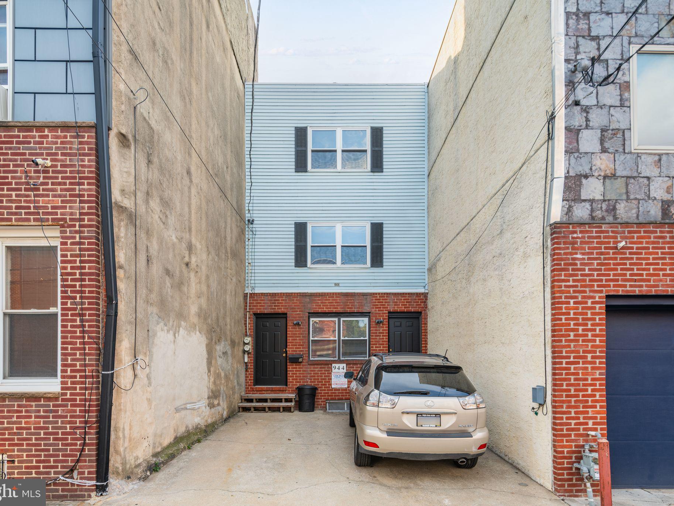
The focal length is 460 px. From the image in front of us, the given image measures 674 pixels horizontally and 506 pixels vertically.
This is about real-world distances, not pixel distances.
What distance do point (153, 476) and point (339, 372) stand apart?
23.6ft

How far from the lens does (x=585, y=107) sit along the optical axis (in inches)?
232

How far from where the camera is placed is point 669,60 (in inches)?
238

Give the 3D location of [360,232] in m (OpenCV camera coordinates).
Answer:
(0.71, -0.63, 13.67)

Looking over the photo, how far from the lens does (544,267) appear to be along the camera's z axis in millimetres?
6004

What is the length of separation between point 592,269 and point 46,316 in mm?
6858

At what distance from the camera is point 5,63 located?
5.85 metres

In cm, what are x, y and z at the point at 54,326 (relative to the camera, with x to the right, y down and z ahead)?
(-347, 90, 564)

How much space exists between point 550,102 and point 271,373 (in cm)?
1014

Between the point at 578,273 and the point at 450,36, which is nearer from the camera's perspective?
the point at 578,273

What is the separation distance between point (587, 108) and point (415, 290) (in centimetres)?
818

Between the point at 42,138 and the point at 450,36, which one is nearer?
the point at 42,138

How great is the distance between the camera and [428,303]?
13.3 m

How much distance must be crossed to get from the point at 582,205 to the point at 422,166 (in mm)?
8317

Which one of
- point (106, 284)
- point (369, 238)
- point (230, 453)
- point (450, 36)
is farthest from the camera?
point (369, 238)

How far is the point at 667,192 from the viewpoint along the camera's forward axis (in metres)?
5.84

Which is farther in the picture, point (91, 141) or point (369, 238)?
point (369, 238)

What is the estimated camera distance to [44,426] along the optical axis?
537 cm

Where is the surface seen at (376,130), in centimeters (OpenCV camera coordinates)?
(122, -375, 1392)

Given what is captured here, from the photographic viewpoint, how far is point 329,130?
13.9m

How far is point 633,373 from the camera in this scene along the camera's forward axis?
602 cm

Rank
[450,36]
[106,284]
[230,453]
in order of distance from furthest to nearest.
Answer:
[450,36]
[230,453]
[106,284]

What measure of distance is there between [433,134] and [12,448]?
11729 millimetres
